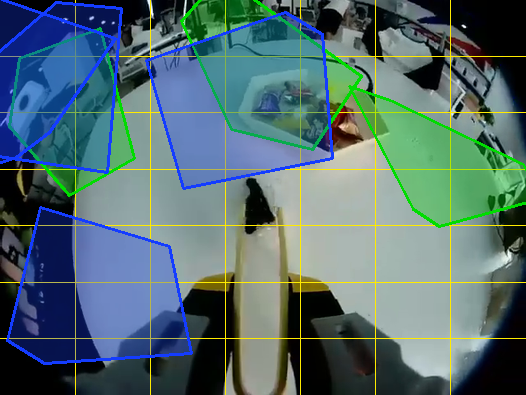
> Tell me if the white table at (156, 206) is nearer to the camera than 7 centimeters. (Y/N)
N
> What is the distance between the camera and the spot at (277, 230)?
It's roughly 14.8 centimeters from the lens.
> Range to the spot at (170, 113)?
It's 25.6 centimeters away.
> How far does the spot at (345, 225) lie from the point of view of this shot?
14.5 centimeters from the camera.
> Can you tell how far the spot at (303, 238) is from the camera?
Somewhere near 14.3 centimeters.
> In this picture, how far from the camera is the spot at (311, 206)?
The camera is 15.7 centimeters from the spot at (311, 206).
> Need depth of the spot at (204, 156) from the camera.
Estimated at 19.5 centimeters.
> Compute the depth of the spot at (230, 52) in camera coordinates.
Estimated at 43.2 centimeters.
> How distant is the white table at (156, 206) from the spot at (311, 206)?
It's about 16.4 centimeters.
